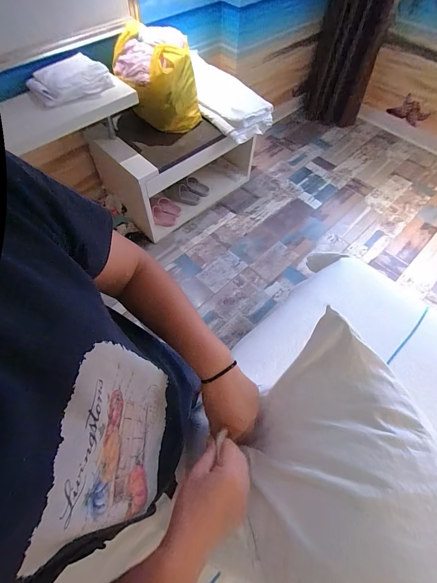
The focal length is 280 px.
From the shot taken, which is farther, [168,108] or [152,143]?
[152,143]

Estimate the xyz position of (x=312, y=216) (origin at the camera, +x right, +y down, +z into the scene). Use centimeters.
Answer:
(57.7, -45.8, 172.2)

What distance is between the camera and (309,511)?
13.09 inches

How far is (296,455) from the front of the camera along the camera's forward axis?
14.81 inches

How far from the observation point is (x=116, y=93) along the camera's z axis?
1050 millimetres

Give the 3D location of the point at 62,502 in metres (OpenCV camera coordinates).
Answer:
(-0.115, 0.155, 0.208)

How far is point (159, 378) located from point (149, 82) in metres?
1.153

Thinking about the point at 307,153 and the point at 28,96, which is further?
the point at 307,153

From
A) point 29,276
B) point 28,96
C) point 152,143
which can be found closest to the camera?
point 29,276

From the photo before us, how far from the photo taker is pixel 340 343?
1.338 ft

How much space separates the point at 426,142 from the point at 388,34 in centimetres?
71.4

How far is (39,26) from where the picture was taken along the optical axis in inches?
39.26

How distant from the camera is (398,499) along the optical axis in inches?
11.91

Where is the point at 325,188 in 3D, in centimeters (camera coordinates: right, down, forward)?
(68.7, -66.3, 181.5)

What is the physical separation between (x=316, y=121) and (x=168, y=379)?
233.4 centimetres

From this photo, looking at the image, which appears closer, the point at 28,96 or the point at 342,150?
the point at 28,96

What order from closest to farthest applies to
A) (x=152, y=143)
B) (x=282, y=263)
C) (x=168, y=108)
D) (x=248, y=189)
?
(x=168, y=108) < (x=152, y=143) < (x=282, y=263) < (x=248, y=189)

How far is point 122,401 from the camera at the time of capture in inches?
11.74

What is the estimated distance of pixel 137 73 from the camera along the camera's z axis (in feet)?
3.438

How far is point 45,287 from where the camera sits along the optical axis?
22.2 centimetres

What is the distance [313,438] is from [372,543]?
111mm

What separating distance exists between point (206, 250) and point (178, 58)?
830 millimetres

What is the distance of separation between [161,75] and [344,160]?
1.345m
